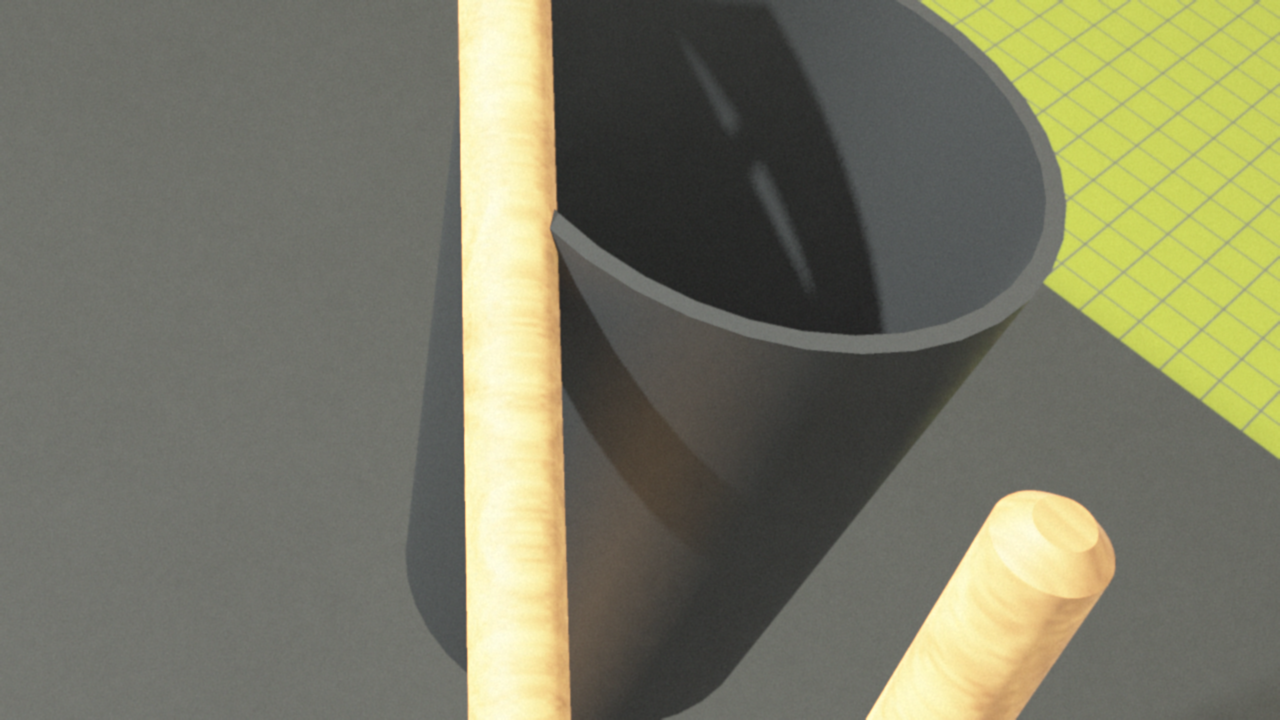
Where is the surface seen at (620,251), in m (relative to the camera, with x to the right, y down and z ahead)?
(-0.003, -0.018, 0.357)

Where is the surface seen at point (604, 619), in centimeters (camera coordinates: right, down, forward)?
(-0.5, 3.8, 32.1)

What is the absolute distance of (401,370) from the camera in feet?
2.146

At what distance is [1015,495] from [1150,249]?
2060 millimetres

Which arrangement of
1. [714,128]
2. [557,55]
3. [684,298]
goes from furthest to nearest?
[714,128] → [557,55] → [684,298]

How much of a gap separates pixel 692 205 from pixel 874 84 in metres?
0.038

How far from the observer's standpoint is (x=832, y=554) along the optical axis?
2.134ft

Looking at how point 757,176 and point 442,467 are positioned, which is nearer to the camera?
point 442,467

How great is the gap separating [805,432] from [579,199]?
3.09 inches

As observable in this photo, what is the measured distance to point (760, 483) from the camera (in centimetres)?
29.3

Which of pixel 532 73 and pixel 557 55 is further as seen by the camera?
pixel 557 55

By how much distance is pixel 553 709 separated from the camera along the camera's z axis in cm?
25.1

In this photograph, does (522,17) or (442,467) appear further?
(442,467)

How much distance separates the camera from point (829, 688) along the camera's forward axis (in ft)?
2.021

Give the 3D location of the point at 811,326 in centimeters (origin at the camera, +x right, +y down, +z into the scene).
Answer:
(2.7, -0.5, 35.3)

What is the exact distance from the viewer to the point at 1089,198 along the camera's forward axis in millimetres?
2170

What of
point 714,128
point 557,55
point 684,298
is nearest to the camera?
point 684,298

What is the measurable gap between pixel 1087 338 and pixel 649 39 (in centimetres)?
44.5

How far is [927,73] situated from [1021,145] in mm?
22

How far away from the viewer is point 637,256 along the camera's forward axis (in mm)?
359

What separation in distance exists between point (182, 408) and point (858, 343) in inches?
15.11

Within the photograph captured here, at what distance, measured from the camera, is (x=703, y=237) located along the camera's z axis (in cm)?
35.6

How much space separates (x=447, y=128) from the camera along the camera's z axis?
0.733 m
